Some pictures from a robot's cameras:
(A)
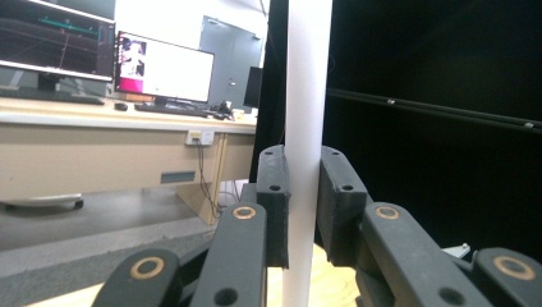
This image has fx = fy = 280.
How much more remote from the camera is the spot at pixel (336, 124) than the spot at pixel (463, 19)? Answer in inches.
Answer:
Roughly 17.6 in
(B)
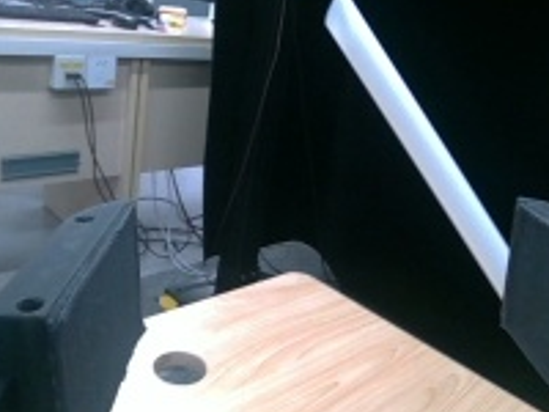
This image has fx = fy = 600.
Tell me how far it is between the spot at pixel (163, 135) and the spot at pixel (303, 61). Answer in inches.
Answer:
Roughly 19.6 in
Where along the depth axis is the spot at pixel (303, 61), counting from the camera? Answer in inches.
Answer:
Roughly 61.5 in
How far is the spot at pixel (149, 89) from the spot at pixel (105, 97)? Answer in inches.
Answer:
Roughly 5.3 in
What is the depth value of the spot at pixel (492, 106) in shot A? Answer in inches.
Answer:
Roughly 38.9 in
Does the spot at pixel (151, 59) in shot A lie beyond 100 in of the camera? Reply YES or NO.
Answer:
NO
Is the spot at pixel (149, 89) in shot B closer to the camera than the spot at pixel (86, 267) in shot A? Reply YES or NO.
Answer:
NO
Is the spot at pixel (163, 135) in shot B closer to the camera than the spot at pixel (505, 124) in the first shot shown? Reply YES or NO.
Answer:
NO
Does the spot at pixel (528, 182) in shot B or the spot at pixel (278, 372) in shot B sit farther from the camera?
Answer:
The spot at pixel (528, 182) in shot B
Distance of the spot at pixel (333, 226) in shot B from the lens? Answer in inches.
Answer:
Roughly 65.0 in
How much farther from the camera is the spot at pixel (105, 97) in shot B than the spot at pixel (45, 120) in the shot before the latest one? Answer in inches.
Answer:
16.5 in
